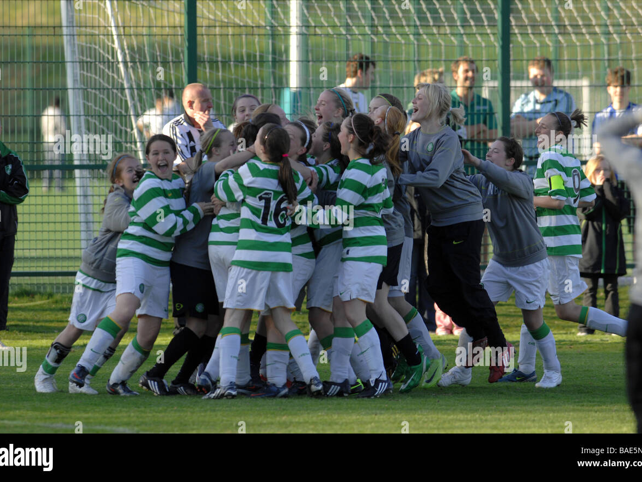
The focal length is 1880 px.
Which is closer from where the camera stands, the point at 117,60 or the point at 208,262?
the point at 208,262

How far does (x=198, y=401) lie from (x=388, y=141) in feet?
6.71

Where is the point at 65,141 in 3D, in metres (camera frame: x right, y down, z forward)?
(-2.60, -1.01, 19.07)

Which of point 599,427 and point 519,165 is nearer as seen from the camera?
point 599,427

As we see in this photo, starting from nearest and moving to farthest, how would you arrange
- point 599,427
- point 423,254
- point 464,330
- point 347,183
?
1. point 599,427
2. point 347,183
3. point 464,330
4. point 423,254

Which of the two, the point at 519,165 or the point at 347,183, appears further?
the point at 519,165

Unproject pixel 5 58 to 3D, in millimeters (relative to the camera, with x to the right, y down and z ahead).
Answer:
(-3213, -1860, 19115)

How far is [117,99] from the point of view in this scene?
1918 cm

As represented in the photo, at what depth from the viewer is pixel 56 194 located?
65.3 ft

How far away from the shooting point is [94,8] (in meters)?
20.6

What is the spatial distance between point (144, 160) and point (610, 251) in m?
4.95

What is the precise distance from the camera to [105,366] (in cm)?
1430

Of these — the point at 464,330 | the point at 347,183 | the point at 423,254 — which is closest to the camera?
the point at 347,183

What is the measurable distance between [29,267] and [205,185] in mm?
8453

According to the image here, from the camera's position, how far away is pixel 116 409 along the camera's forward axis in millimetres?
10424

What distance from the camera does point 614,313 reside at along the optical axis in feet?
61.7

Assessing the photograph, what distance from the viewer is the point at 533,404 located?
11.2 metres

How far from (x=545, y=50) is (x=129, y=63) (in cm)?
485

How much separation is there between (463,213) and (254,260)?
87.7 inches

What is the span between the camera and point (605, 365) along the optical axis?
1482cm

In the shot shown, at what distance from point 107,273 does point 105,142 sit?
7343 millimetres

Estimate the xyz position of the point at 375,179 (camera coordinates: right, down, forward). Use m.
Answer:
(0.33, -0.37, 11.37)

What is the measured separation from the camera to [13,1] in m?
19.8
